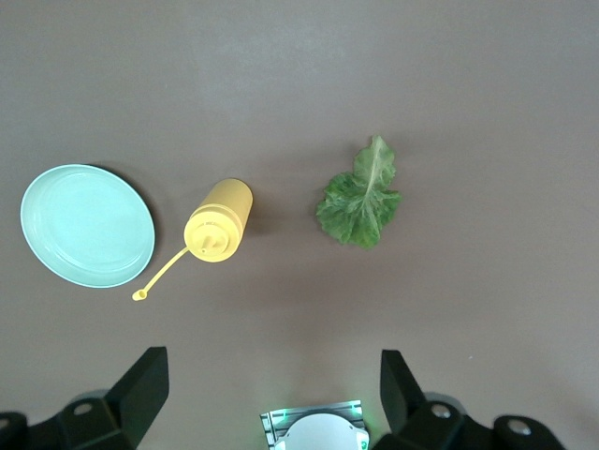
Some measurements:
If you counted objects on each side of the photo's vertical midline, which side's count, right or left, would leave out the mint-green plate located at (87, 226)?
right
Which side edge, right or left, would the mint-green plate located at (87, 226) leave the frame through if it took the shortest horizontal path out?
left
